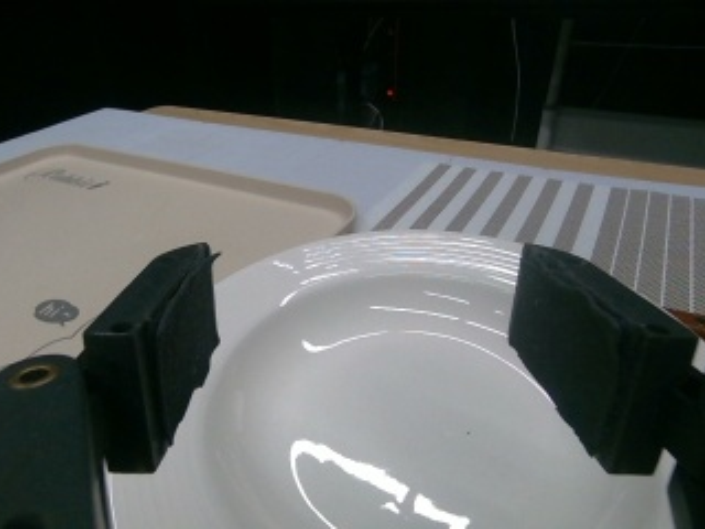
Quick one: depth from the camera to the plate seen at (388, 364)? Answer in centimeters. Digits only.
21.2
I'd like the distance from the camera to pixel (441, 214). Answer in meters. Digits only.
0.342
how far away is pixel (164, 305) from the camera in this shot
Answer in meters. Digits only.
0.074
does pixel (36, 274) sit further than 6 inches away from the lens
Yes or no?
yes
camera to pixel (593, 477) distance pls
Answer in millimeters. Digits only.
162
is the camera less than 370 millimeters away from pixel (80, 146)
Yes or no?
no
